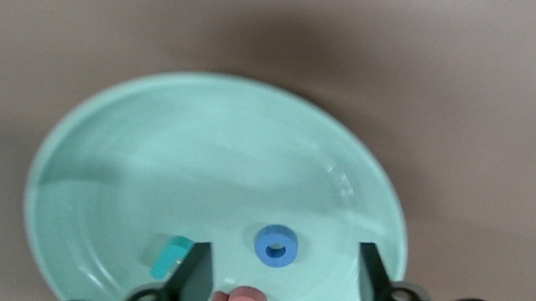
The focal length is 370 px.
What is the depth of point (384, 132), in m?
0.19
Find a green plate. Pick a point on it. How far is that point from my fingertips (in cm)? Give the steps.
Where the fingertips would meet: pixel (284, 259), depth ≈ 16.4 cm
Green plate: pixel (191, 145), depth ≈ 19.5 cm
Forward = object depth − fingertip depth = 19.5 − 16.4 = 3.1 cm
Right of the fingertips ≈ -5.1 cm
Down from the fingertips ≈ -4.9 cm
Straight-line distance = √(forward² + right² + down²) = √(3.1² + (-5.1)² + (-4.9)²) = 7.7 cm
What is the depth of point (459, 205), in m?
0.21
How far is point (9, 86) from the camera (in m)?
0.19
